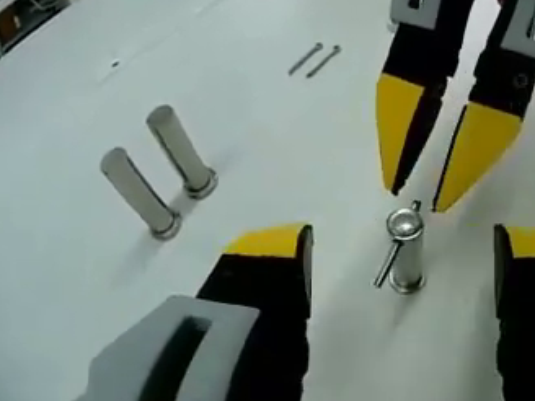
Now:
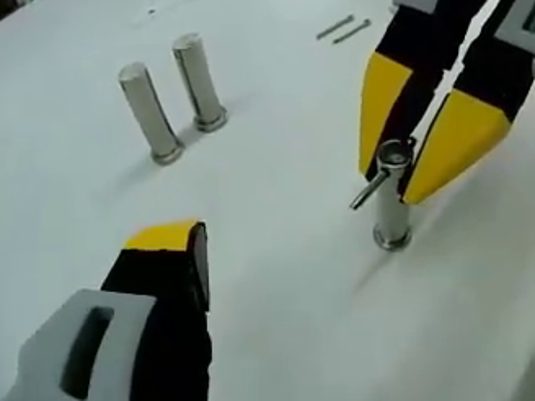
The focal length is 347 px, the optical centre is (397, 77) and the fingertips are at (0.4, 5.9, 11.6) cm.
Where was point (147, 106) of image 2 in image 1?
[133, 185]
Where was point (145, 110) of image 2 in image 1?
[132, 189]
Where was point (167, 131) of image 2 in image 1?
[159, 205]
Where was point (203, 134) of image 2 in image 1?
[196, 201]
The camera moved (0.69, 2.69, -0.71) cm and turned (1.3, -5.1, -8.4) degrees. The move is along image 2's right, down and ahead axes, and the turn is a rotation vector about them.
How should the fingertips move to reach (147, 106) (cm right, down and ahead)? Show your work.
In image 1: (133, 185)
Lens distortion: too large to triangulate
Depth by eye ≈ 16.4 cm
Right of the camera ≈ -14.6 cm
Down from the camera ≈ 1.7 cm
From the fingertips = (right, down, depth) - fingertips = (-14.6, 1.7, 16.4) - (0.4, 5.9, 11.6) = (-15.0, -4.2, 4.8) cm
Would the fingertips close on that exact spot? no
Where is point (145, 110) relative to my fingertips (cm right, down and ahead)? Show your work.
In image 1: (132, 189)
Lens distortion: too large to triangulate
Depth by eye ≈ 16.3 cm
Right of the camera ≈ -14.7 cm
Down from the camera ≈ 1.9 cm
From the fingertips = (right, down, depth) - fingertips = (-14.7, 1.9, 16.3) - (0.4, 5.9, 11.6) = (-15.1, -4.0, 4.7) cm
Would the fingertips close on that exact spot? no
